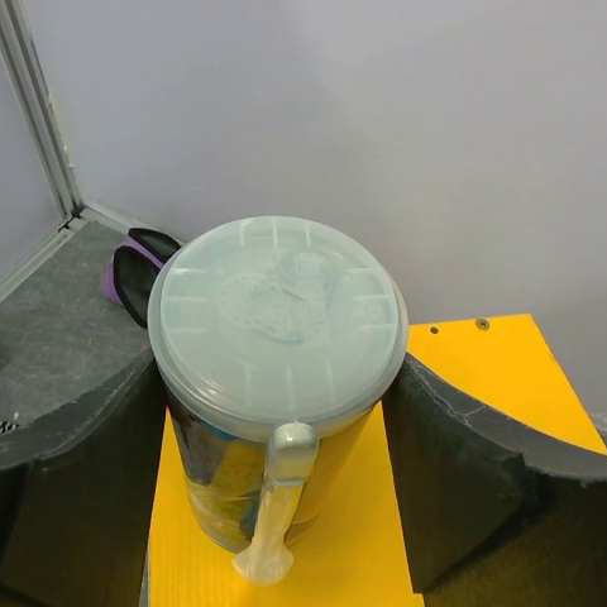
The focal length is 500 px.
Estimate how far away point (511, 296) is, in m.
0.57
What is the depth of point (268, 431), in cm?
10.9
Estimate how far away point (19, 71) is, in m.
0.67
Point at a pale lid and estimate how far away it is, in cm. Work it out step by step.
Pixel: (277, 323)
Opposite edges: (150, 337), (405, 316)
Size in pixels = √((405 − 150)² + (337 − 316)²) = 256 px
Real size ≈ 6.3 cm
Depth = focal length × real size ÷ size in pixels = 500 × 6.3 ÷ 256 = 12.3 cm
